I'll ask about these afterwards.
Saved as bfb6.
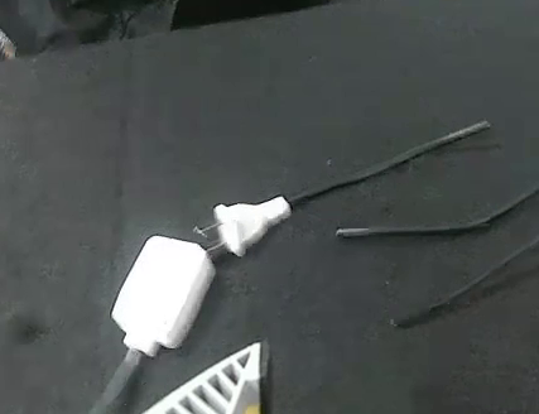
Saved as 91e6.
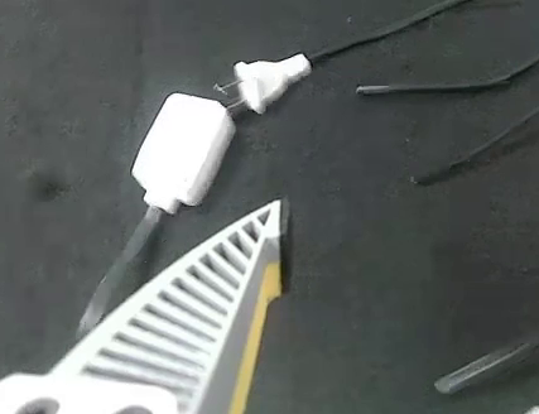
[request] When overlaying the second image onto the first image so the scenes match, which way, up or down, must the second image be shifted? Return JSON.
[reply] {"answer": "down"}
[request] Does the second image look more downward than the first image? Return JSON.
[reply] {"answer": "yes"}
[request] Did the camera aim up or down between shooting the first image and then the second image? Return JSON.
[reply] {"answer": "down"}
